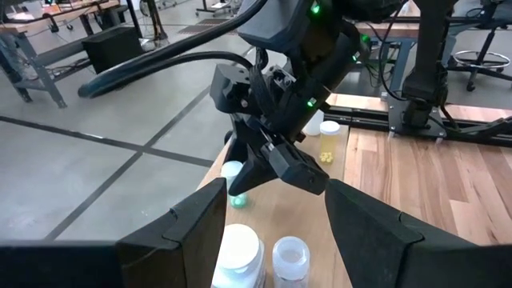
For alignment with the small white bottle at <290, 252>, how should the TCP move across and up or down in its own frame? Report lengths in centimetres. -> right by 1.9 cm, then down by 10.9 cm
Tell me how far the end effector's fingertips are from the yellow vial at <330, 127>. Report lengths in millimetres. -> ~276 mm
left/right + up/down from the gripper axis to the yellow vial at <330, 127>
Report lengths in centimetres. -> right by 9.1 cm, then down by 4.5 cm
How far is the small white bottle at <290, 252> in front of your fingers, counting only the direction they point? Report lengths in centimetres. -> ~8.4 cm
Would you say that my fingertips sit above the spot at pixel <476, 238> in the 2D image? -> yes
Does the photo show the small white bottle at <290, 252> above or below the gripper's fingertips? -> below
